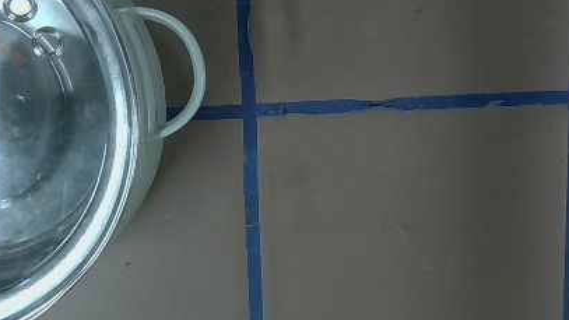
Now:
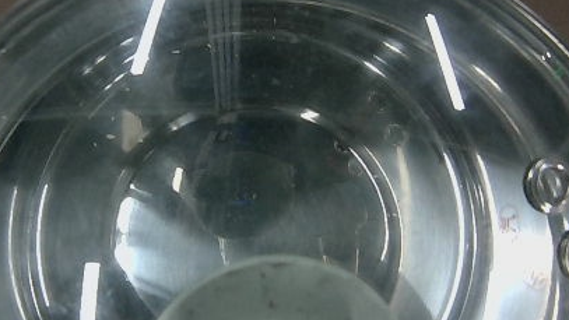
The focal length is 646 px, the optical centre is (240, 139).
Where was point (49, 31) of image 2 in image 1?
out of view
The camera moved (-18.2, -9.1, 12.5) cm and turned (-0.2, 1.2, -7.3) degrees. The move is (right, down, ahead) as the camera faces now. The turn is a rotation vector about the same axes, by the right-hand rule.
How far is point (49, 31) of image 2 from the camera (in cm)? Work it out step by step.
Match in image 1: out of view, so can't triangulate
Depth by eye ~ 18.8 cm
